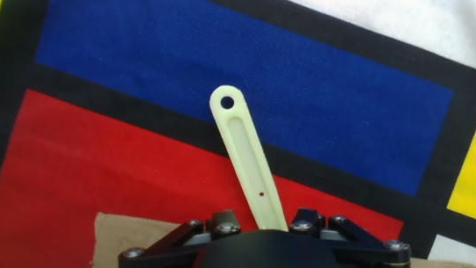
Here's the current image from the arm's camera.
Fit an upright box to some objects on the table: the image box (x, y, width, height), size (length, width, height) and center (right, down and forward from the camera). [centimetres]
- pale yellow plastic handle: [210, 85, 78, 146]; [11.0, 2.4, 1.5]; [0.9, 1.8, 28.7] cm

